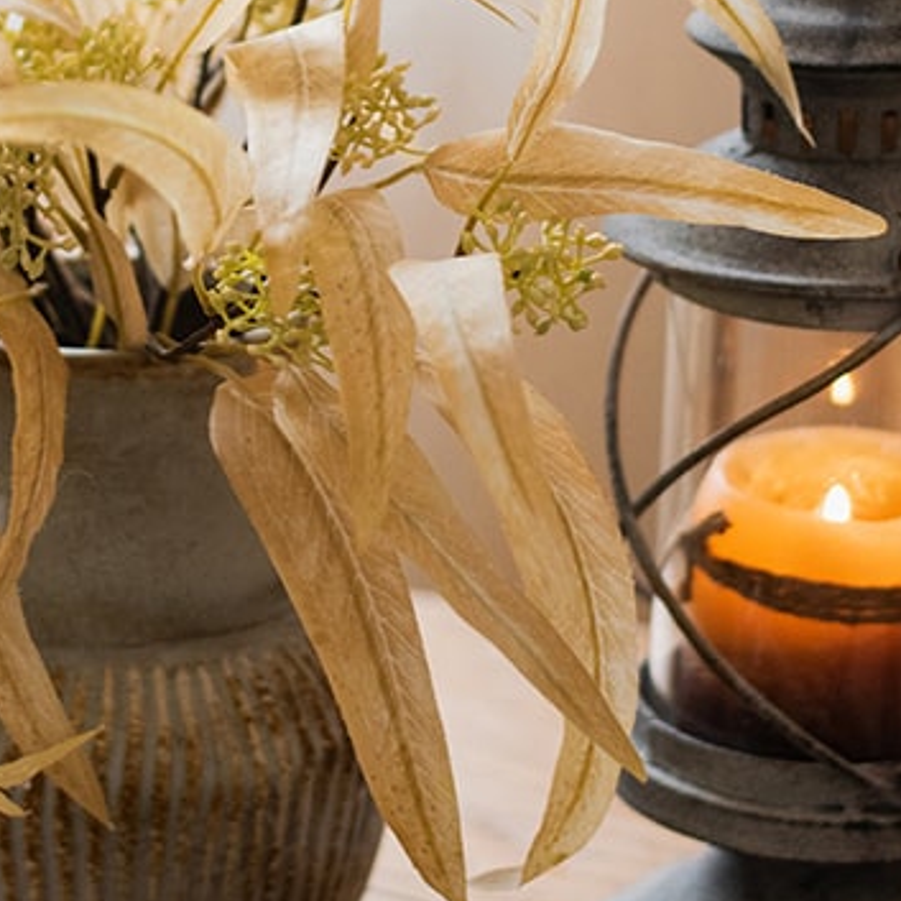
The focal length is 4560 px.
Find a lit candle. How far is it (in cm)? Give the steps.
Position in the image: (825, 588)
Endpoints: (823, 427), (828, 744)
Apparent size = √((828 - 823)² + (744 - 427)²) = 317 px
Actual size ≈ 8.1 cm
Depth = focal length × actual size / apparent size = 4560 × 8.1 / 317 = 116.5 cm
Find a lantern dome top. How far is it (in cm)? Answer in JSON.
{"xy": [863, 131], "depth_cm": 113.6}
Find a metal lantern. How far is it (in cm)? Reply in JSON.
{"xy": [843, 537], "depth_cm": 115.5}
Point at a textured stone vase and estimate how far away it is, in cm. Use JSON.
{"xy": [167, 764], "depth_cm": 110.3}
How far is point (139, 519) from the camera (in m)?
1.111
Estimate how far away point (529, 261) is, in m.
1.029
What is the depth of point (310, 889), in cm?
113.5
